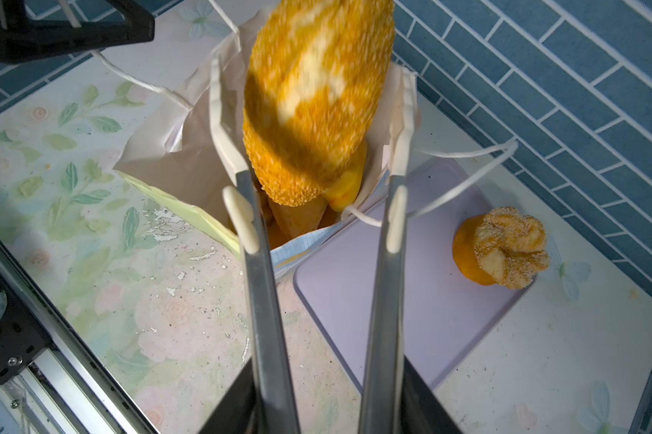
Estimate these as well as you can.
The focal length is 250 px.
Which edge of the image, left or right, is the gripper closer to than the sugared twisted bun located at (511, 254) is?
Left
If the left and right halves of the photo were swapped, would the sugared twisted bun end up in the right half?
No
